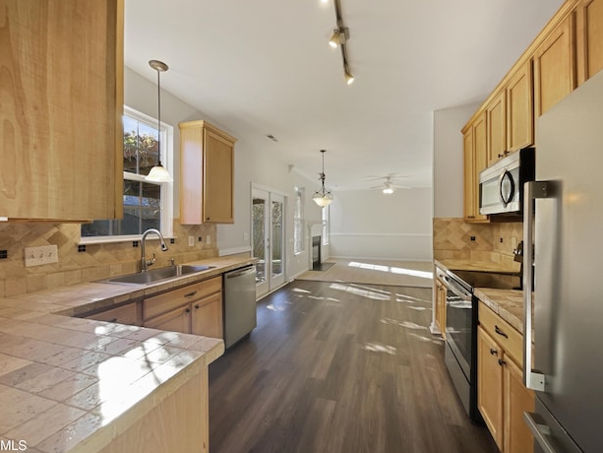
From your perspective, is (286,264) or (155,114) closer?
(155,114)

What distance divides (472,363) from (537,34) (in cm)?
226

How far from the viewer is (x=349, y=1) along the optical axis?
1685 millimetres

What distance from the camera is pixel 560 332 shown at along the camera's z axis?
79cm

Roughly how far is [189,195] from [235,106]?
1189mm

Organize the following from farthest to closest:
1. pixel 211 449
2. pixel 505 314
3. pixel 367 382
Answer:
1. pixel 367 382
2. pixel 211 449
3. pixel 505 314

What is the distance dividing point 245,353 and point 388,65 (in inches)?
121

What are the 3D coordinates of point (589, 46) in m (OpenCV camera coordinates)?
(1.39, -0.86, 1.28)

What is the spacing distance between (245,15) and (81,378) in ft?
6.95

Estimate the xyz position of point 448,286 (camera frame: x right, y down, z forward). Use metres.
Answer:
(1.35, 0.55, 2.43)

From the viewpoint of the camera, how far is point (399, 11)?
1748mm

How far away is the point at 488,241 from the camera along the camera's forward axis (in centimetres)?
311

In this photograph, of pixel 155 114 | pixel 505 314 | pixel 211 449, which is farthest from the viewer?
pixel 155 114

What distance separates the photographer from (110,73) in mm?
1133

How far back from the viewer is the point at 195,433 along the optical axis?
32.6 inches

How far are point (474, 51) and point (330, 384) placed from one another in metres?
2.97

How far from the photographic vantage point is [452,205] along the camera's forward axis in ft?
10.6

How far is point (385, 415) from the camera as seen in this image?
1882mm

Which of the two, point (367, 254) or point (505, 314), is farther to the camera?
point (367, 254)

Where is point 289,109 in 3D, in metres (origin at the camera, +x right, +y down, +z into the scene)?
(-0.14, -1.40, 3.25)

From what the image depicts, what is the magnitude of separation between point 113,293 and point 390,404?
2074mm

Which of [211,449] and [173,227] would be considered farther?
[173,227]

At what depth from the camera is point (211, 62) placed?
234cm
